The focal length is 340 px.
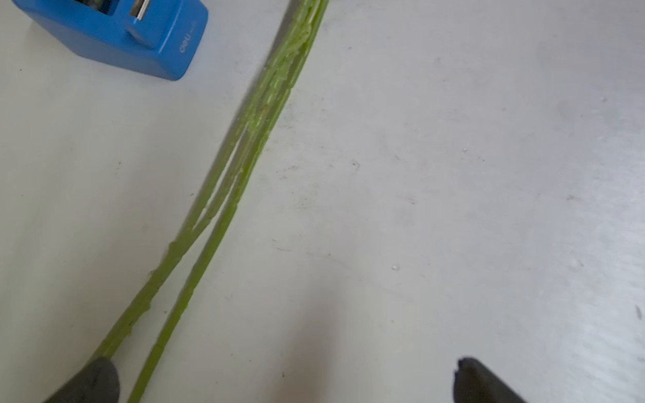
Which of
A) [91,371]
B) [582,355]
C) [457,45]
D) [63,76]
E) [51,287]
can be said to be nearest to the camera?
[91,371]

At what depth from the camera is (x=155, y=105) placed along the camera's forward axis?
216 millimetres

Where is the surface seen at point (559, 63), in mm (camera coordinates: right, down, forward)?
(114, -64, 178)

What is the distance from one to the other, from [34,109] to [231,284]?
205mm

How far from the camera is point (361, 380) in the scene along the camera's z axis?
0.567ft

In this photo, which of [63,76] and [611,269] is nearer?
[611,269]

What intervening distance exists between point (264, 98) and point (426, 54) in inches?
3.62

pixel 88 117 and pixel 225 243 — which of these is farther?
pixel 88 117

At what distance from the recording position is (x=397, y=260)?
177mm

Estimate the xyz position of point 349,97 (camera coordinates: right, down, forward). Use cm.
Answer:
(1.5, -5.5, 19.4)

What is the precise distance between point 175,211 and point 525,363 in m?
0.191

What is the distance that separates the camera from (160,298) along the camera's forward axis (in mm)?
197

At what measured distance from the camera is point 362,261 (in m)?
0.180

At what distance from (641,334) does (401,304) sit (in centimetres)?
9.3

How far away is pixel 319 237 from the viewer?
0.186m

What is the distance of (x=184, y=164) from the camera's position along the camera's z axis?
20.6 centimetres

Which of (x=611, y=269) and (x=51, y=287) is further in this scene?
(x=51, y=287)

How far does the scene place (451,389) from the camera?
16.6 centimetres

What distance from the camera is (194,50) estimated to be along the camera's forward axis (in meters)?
0.214

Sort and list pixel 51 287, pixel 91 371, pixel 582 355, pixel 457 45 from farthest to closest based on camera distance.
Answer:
pixel 51 287, pixel 457 45, pixel 582 355, pixel 91 371

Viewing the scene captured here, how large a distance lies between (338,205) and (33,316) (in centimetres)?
21.2

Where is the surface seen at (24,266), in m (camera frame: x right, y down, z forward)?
(-0.205, 0.042, 0.218)

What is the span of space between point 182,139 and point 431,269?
0.160 m
